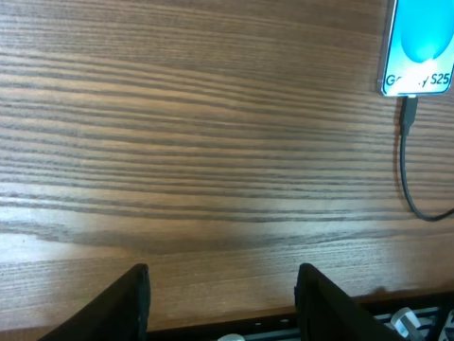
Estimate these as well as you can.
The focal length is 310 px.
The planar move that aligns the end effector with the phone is 16 cm to the right and 7 cm up.
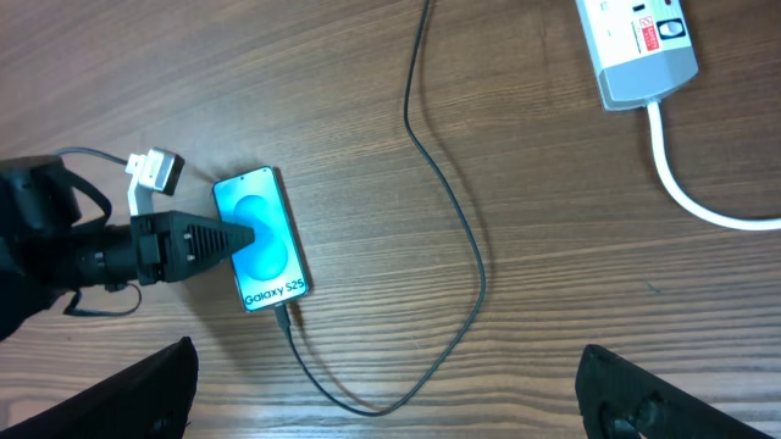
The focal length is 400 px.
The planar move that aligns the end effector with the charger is 19 cm to the right and 8 cm up.
